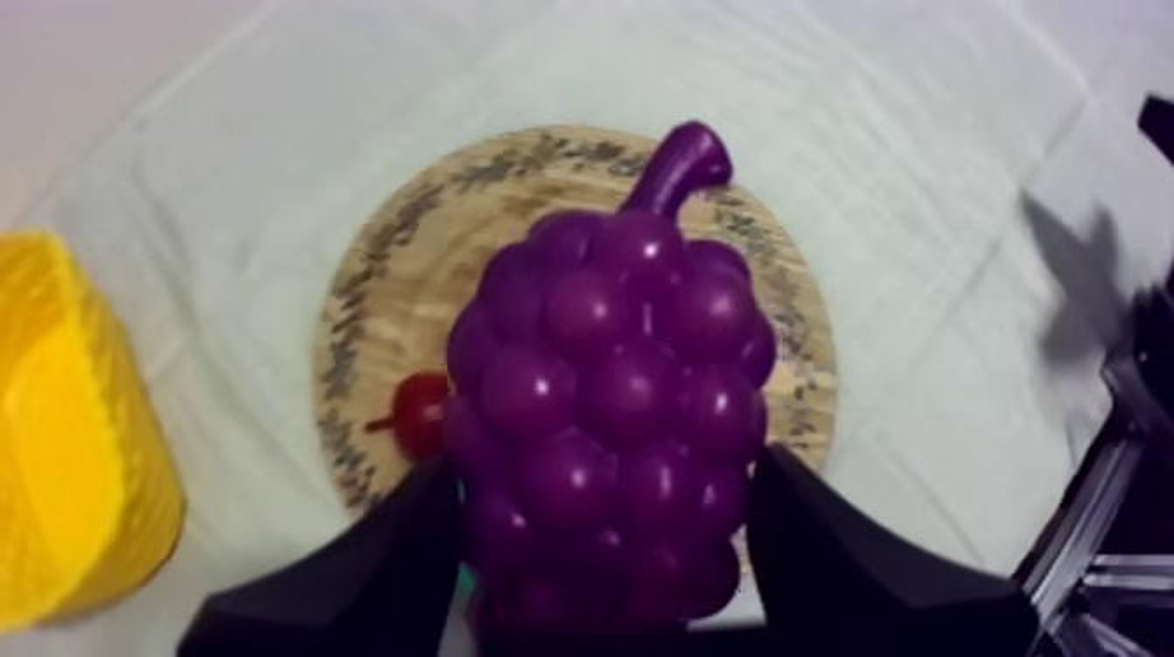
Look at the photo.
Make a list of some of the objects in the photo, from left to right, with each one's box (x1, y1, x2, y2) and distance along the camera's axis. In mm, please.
- yellow plastic basket: [0, 232, 183, 631], 369 mm
- round wooden plate: [313, 126, 837, 514], 418 mm
- red toy cherry: [367, 372, 451, 461], 363 mm

